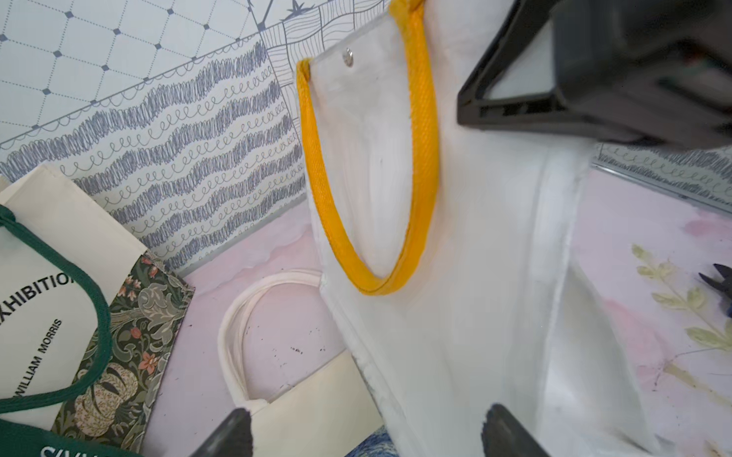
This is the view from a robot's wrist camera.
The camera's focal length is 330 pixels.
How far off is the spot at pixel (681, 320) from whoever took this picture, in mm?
353 mm.
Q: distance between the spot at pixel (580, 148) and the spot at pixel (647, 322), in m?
0.370 m.
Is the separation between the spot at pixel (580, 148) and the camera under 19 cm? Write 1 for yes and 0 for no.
1
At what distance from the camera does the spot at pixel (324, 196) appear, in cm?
24.3 cm.
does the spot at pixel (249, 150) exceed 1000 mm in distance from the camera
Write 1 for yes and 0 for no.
0
